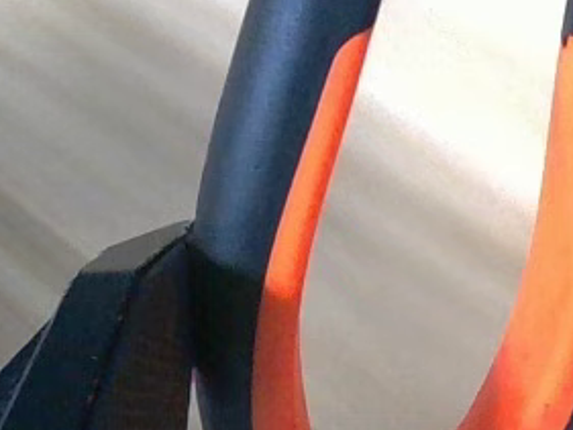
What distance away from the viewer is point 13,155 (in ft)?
0.774

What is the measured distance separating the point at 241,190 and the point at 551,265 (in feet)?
0.114

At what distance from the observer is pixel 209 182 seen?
8.8cm

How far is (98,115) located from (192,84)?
0.028 metres

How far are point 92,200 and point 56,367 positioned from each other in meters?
0.161

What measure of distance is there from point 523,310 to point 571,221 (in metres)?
0.012

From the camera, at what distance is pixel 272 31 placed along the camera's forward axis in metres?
0.083

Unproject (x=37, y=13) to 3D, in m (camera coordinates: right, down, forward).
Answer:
(-0.077, -0.063, 0.252)

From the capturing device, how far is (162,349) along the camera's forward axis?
0.277 feet

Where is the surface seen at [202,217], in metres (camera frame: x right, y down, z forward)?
(-0.009, 0.000, 0.089)

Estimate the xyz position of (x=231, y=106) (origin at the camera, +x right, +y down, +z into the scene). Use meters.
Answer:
(-0.006, -0.012, 0.086)

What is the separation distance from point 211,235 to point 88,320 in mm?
17

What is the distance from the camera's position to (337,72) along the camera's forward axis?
0.276 feet

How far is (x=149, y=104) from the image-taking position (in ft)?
0.779

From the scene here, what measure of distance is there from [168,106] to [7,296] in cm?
6.8

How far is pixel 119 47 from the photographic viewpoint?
245 millimetres

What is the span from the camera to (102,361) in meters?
0.072

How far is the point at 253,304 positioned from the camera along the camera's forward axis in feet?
0.290
